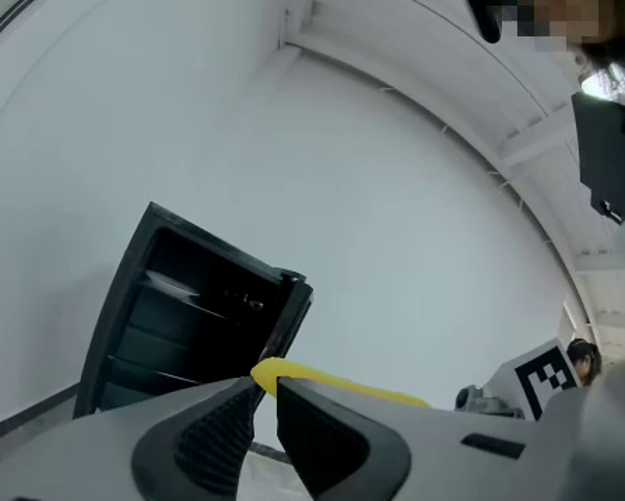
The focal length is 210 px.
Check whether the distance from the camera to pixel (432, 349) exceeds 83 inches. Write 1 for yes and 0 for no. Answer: 0
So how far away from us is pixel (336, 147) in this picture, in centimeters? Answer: The camera is 131.4 centimeters from pixel (336, 147).
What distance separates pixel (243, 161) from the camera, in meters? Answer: Depth: 1.137 meters.
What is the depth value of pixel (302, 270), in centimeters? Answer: It's about 115.0 centimeters away.
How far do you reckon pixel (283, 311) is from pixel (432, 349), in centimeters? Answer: That's roughly 136.0 centimeters.
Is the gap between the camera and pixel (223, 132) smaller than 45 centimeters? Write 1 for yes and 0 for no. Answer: 0
